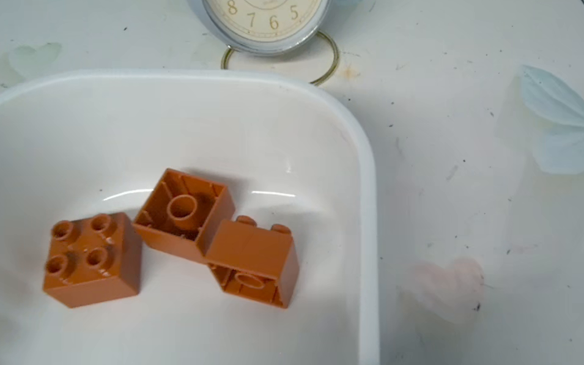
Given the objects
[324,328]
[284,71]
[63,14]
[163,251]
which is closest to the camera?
[324,328]

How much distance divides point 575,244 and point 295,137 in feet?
0.487

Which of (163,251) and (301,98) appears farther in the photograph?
(163,251)

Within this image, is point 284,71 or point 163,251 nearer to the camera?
point 163,251

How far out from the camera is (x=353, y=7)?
12.18 inches

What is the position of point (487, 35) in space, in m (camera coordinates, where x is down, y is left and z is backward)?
(-0.095, -0.138, -0.283)

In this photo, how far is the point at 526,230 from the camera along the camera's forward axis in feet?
0.647

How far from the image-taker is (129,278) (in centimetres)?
19.0

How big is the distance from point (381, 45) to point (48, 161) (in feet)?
0.671

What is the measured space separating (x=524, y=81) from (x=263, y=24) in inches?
6.53

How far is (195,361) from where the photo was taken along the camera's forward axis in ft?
0.580

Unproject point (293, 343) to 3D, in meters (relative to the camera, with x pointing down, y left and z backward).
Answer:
(0.066, -0.002, -0.175)

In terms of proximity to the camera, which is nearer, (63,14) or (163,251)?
(163,251)

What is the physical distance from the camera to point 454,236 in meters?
0.200

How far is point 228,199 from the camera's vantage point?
202 mm

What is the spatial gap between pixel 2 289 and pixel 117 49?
0.168 m

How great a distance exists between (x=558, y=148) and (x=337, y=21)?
16.7cm

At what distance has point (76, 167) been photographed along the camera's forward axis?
0.219 meters

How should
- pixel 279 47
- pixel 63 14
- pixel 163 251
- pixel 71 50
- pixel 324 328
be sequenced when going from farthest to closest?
pixel 63 14, pixel 71 50, pixel 279 47, pixel 163 251, pixel 324 328

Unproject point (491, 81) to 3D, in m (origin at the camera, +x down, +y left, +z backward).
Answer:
(-0.060, -0.130, -0.258)

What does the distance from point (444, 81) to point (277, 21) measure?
10.8 cm

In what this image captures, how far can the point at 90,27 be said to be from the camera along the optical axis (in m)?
0.323

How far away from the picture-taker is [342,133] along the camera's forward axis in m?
0.167
